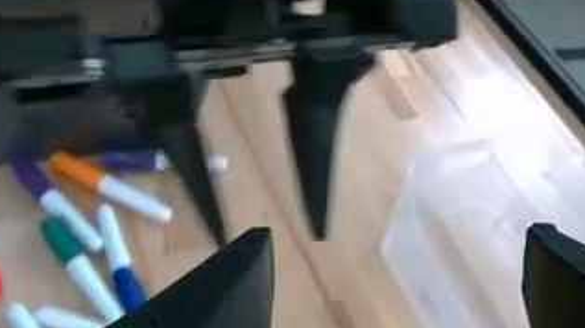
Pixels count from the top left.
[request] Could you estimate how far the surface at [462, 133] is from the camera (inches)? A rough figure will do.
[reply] Maybe 21 in.
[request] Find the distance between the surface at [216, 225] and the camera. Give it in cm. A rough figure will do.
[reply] Maybe 24 cm.
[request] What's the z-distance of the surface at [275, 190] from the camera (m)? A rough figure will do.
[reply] 0.45 m, roughly.
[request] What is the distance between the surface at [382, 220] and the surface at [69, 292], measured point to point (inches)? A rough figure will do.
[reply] Approximately 9 in.
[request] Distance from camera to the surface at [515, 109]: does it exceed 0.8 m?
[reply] no
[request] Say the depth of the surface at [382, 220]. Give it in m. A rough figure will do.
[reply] Around 0.45 m.
